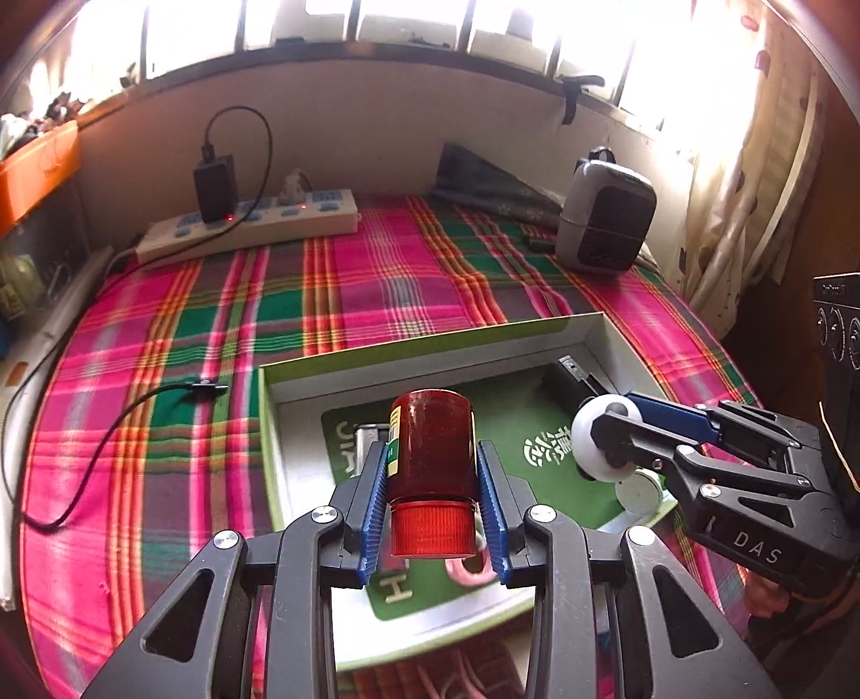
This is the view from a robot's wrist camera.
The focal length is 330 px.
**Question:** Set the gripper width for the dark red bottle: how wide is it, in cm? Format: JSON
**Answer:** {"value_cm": 2.8}

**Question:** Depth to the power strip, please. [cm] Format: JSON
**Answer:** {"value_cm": 30.2}

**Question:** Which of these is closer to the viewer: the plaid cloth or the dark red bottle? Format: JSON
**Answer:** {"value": "dark red bottle"}

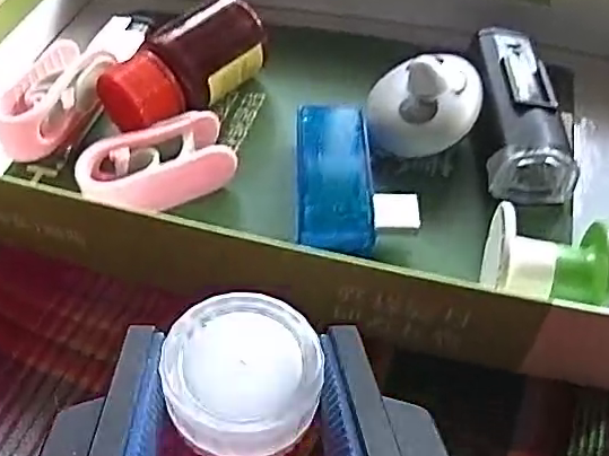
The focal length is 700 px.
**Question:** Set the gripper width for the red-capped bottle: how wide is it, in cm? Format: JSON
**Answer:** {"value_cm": 3.2}

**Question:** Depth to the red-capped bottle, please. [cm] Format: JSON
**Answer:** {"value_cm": 22.4}

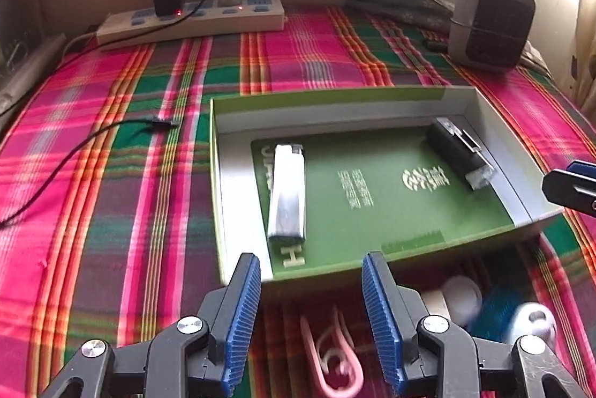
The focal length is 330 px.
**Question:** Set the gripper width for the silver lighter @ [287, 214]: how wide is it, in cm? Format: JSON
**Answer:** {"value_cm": 2.2}

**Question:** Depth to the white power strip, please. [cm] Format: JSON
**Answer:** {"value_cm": 38.2}

